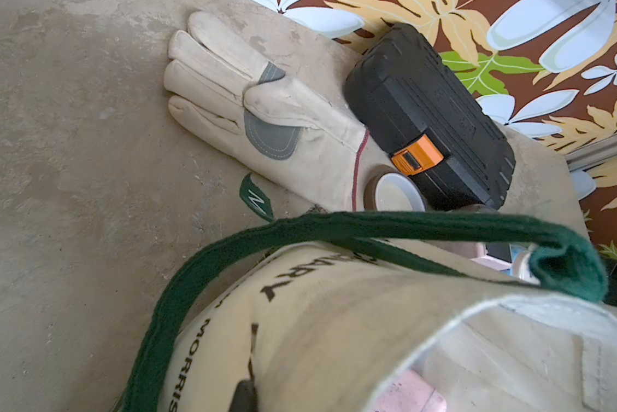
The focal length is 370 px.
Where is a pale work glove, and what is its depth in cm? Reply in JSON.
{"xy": [246, 106], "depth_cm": 38.2}
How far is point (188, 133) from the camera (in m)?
0.353
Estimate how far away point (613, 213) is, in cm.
72.5
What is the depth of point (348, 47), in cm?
51.8
